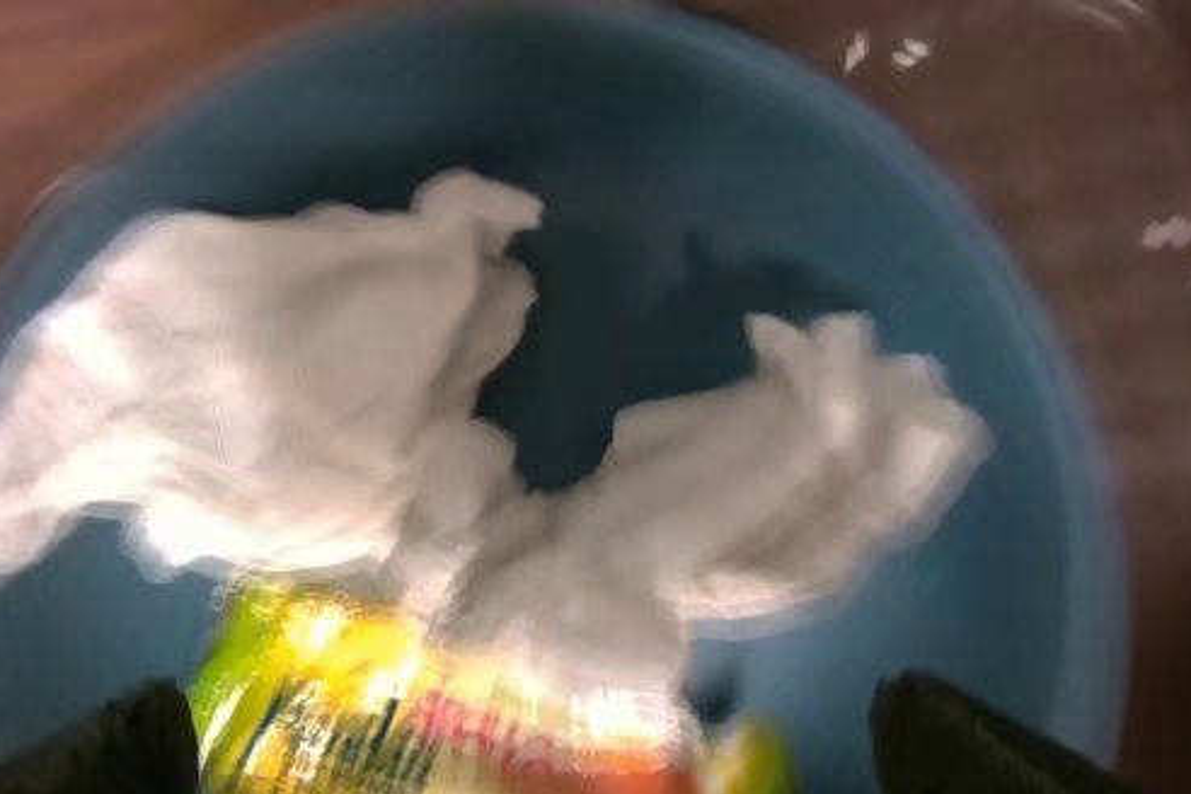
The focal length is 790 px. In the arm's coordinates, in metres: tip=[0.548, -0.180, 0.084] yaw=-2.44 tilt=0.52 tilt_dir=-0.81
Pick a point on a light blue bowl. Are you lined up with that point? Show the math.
Light blue bowl: at (741, 194)
Going straight down, the gripper lands at: (532, 640)
Offset right in the image ~ 0.038 m
Offset up in the image ~ 0.081 m
Image right, in the arm's axes = (cos(yaw), sin(yaw)) = (cos(-2.44), sin(-2.44)) = (-0.764, -0.645)
Image up, in the arm's axes = (-sin(yaw), cos(yaw)) = (0.645, -0.764)
Move = offset right * image right + offset up * image up = 0.038 * (-0.764, -0.645) + 0.081 * (0.645, -0.764) = (0.023, -0.086) m
Target = tip + move = (0.548, -0.180) + (0.023, -0.086) = (0.571, -0.266) m
Length of the move = sqrt(0.023**2 + (-0.086)**2) = 0.089 m
Lined up (within 0.02 m)? 0.089 >= 0.02, so no
